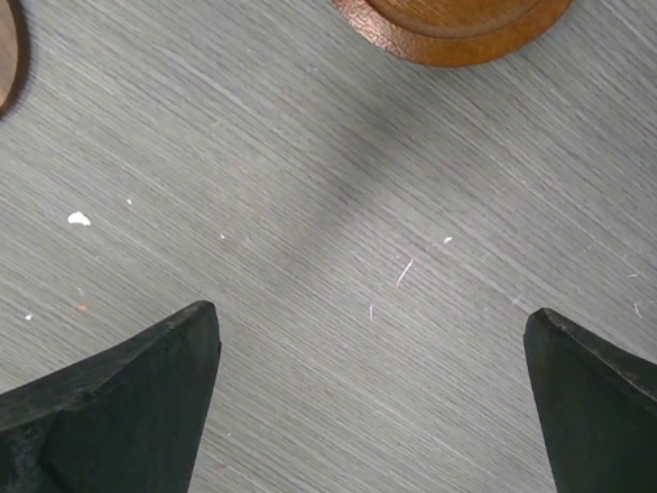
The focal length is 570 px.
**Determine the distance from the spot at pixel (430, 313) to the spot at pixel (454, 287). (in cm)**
About 1.7 centimetres, straight-line.

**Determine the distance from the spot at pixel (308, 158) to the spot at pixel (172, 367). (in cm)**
About 14.5 centimetres, straight-line.

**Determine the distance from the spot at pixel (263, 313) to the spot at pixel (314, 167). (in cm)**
About 7.7 centimetres, straight-line.

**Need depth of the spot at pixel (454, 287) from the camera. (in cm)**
Roughly 26.0 centimetres.

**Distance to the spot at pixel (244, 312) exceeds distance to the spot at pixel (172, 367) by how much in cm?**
It's 15.9 centimetres deeper.

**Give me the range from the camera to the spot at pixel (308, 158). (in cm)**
Around 24.8 centimetres.

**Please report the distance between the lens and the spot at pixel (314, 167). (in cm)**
Maybe 25.0 centimetres.

